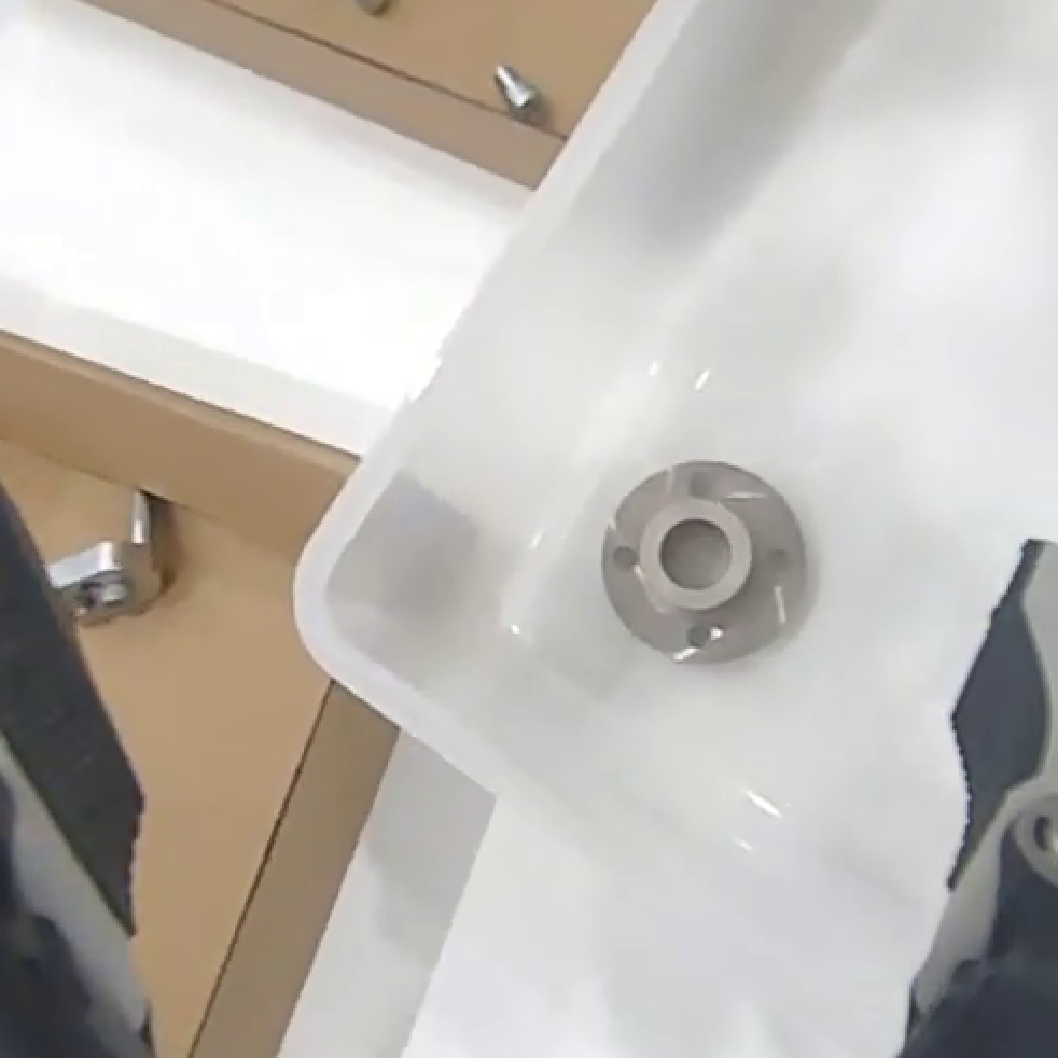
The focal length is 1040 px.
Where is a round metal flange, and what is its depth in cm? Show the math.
Pixel: (703, 559)
Edge pixels: (602, 563), (806, 563)
Apparent span = 806 - 602 = 204 px
True span: about 5.4 cm
Distance from the camera = focal length * true span / apparent span = 1040 * 5.4 / 204 = 27.5 cm
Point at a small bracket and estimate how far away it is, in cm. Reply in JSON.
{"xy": [106, 576], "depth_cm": 32.2}
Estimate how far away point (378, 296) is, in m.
0.326
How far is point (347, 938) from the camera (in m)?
0.296
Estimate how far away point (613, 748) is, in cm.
28.5
